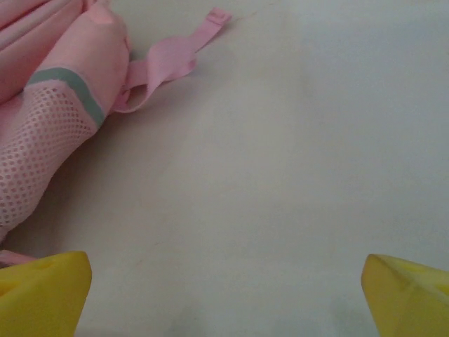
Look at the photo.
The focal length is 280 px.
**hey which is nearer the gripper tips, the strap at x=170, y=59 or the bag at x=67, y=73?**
bag

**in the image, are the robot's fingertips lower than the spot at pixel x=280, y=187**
yes

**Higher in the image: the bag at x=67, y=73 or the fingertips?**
the bag at x=67, y=73

